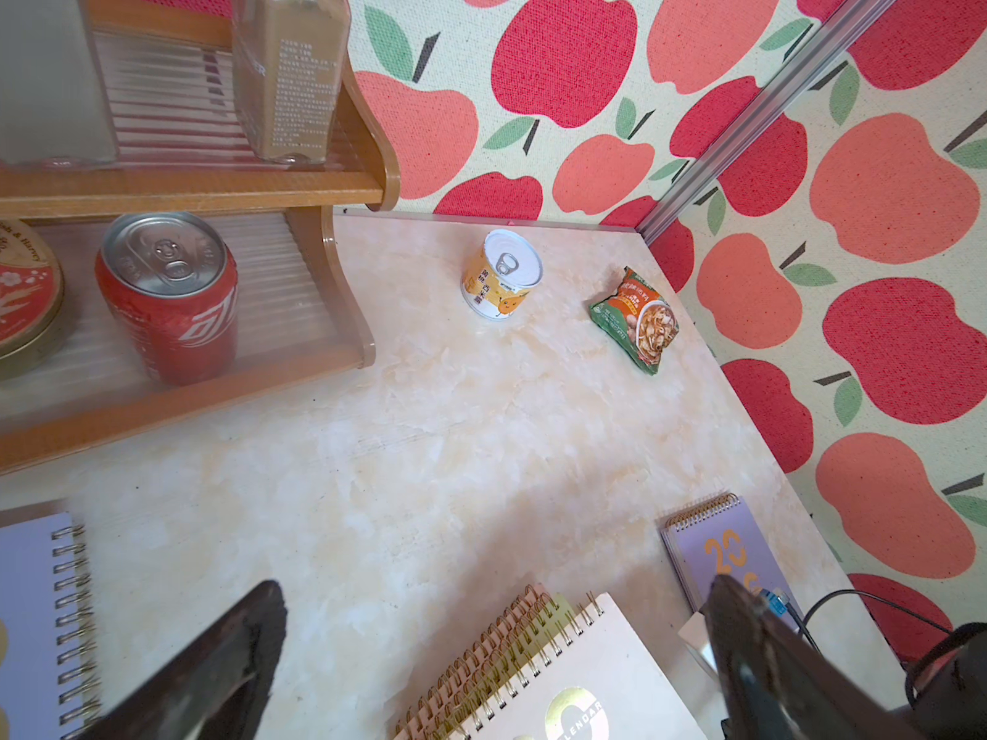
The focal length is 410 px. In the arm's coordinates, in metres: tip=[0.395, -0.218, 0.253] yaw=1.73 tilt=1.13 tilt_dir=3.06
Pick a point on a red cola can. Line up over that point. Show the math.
Red cola can: pixel (165, 260)
Spot straight below the gripper: (325, 642)
Error right in the picture: about -0.133 m
Error up in the picture: about 0.154 m
Picture right, in the arm's axes = (cos(yaw), sin(yaw)) = (cos(1.73), sin(1.73)) = (-0.159, 0.987)
Picture up, in the arm's axes = (-sin(yaw), cos(yaw)) = (-0.987, -0.159)
Move = error right * picture right + error up * picture up = -0.133 * (-0.159, 0.987) + 0.154 * (-0.987, -0.159) = (-0.131, -0.156) m
Goal = tip + move = (0.395, -0.218) + (-0.131, -0.156) = (0.264, -0.374) m
Length of the move = sqrt((-0.131)^2 + (-0.156)^2) = 0.204 m
Lined up before moving (within 0.02 m)? 0.204 >= 0.02, so no
